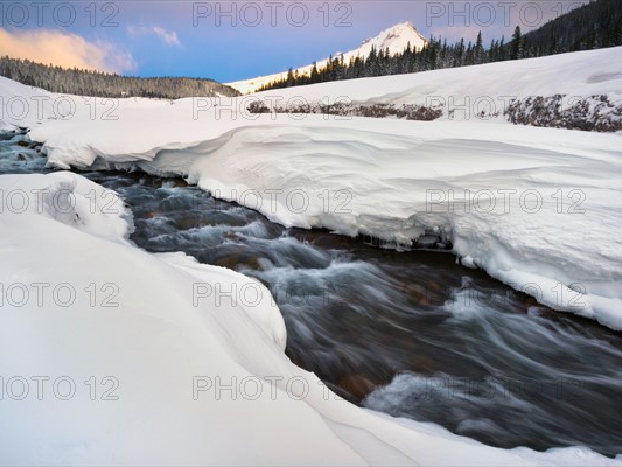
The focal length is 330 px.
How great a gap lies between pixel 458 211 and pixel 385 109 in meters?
11.3

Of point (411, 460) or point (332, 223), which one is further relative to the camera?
point (332, 223)

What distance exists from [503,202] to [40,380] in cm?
565

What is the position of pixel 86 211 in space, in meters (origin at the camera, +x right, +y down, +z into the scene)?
(-3.77, -0.36, 5.52)

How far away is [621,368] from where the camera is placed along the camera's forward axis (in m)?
3.65

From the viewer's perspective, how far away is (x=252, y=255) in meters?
5.81

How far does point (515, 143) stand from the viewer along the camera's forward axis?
18.3 feet

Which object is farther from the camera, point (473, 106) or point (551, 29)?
point (551, 29)

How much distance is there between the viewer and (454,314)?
4455 millimetres

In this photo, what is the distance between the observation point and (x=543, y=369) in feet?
12.1

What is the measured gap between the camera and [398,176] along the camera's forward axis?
6.04 metres

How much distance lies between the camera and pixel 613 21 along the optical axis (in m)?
39.6

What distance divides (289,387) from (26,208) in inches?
143

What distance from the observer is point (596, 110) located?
28.2ft

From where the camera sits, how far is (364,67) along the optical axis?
4212cm

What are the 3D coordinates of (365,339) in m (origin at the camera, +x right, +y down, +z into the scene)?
(0.65, 1.25, 3.94)

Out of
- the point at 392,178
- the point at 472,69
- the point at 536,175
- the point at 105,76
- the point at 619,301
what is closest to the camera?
the point at 619,301

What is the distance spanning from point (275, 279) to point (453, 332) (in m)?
2.59

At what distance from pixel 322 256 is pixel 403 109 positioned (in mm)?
11527

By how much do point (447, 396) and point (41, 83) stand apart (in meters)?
84.5

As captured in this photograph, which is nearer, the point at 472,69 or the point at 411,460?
the point at 411,460

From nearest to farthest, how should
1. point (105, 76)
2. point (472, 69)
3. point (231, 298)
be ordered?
point (231, 298) < point (472, 69) < point (105, 76)

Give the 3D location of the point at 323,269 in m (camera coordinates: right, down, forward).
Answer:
(0.21, 0.60, 5.57)
